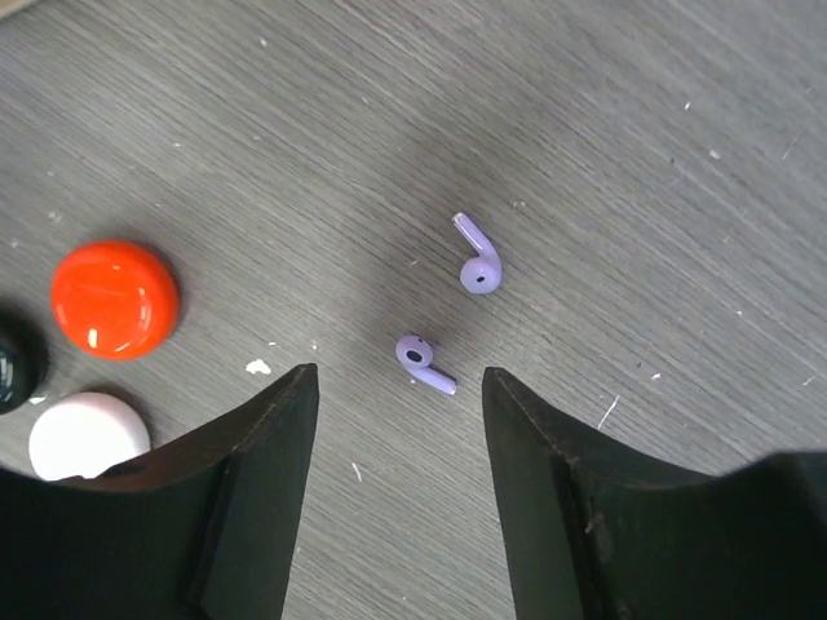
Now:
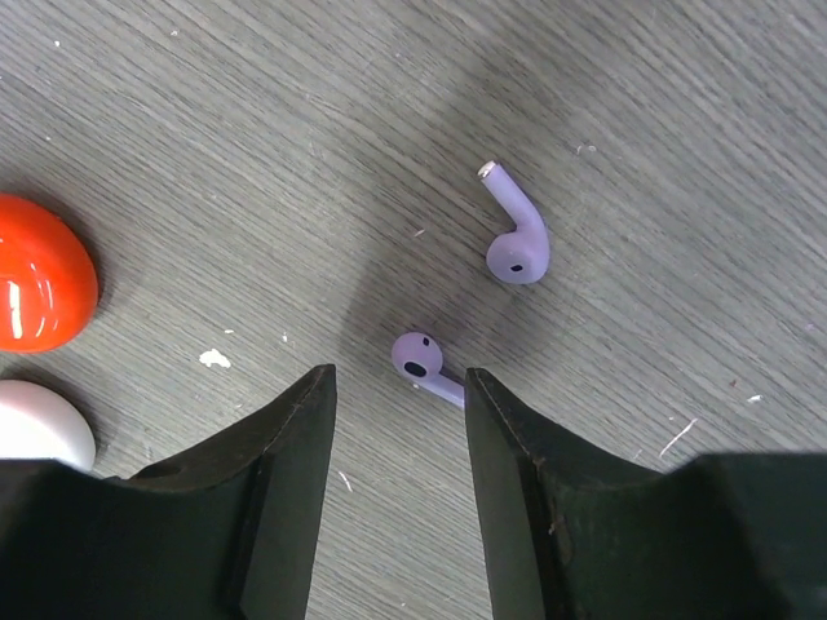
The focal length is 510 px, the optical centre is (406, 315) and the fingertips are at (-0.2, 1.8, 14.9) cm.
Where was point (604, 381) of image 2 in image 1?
[549, 369]
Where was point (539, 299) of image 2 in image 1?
[498, 307]
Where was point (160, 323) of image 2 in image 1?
[219, 339]
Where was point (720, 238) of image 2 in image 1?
[611, 259]
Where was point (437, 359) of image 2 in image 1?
[428, 356]
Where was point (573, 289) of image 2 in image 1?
[520, 299]
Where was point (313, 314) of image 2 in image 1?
[337, 327]
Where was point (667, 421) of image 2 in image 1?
[598, 399]
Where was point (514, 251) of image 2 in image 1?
[478, 269]
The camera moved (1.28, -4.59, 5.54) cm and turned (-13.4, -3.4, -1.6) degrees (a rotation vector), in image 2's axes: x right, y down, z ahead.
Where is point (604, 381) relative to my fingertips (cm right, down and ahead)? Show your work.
In image 1: (549, 369)
Lens distortion: small
With the camera's turn undone = (549, 369) rotated by (13.4, 3.4, 1.6) degrees = (583, 254)
Parallax in y = 254 - 381 = -127 px
Pixels from centre = 254 - 315 = -61 px
Depth = (focal length × move down - pixels from centre × move ahead) / parallax = (510 × (-4.59) - (-61) × 5.54) / (-127) = (-2340.9 - (-337.94)) / (-127) = -2002.96 / (-127) = 15.8 cm
Right of the camera = (x - centre x) × depth / focal length = (604 - 406) × 15.8 / 510 = 6.1 cm
Down from the camera = (y - centre y) × depth / focal length = (381 - 315) × 15.8 / 510 = 2.0 cm
From the fingertips = (right, down, depth) - fingertips = (6.1, 2.0, 15.8) - (-0.2, 1.8, 14.9) = (6.3, 0.2, 0.9) cm
Between the fingers? no
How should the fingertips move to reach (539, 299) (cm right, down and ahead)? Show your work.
In image 1: (498, 307)
Lens distortion: small
With the camera's turn undone = (498, 307) rotated by (13.4, 3.4, 1.6) degrees = (535, 187)
Parallax in y = 187 - 299 = -112 px
Pixels from centre = 187 - 315 = -128 px
Depth = (focal length × move down - pixels from centre × move ahead) / parallax = (510 × (-4.59) - (-128) × 5.54) / (-112) = (-2340.9 - (-709.12)) / (-112) = -1631.78 / (-112) = 14.6 cm
Right of the camera = (x - centre x) × depth / focal length = (539 - 406) × 14.6 / 510 = 3.8 cm
Down from the camera = (y - centre y) × depth / focal length = (299 - 315) × 14.6 / 510 = -0.5 cm
From the fingertips = (right, down, depth) - fingertips = (3.8, -0.5, 14.6) - (-0.2, 1.8, 14.9) = (4.0, -2.3, -0.3) cm
Between the fingers? no
